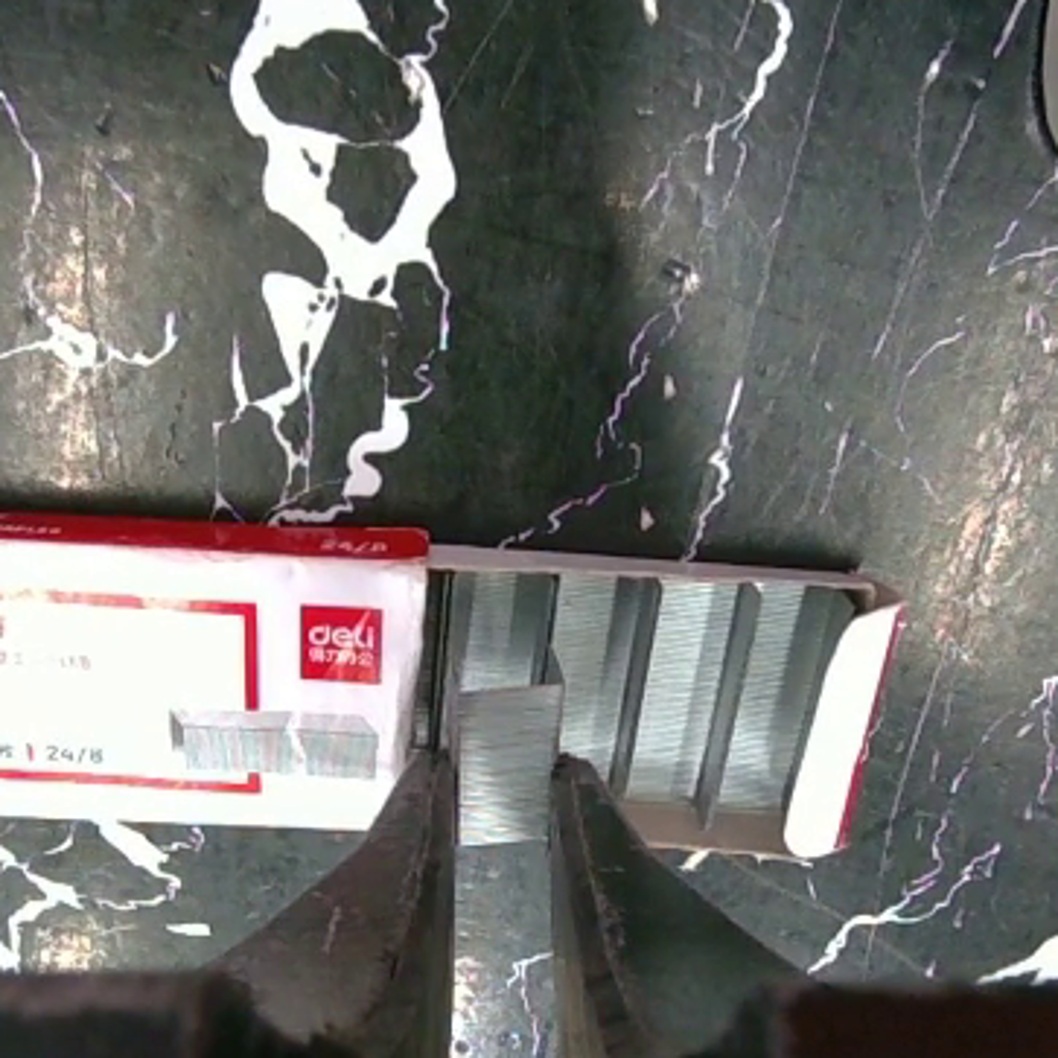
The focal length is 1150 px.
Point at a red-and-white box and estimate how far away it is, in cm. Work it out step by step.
Position in the image: (126, 668)
Edges: (125, 817), (142, 520)
Size in the image = sqrt((142 - 125)^2 + (817 - 520)^2) = 297 px
Real size ≈ 3.9 cm
Depth = focal length * real size / size in the image = 1150 * 3.9 / 297 = 15.1 cm
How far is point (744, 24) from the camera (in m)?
0.125
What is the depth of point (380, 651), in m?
0.141
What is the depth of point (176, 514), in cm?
14.5
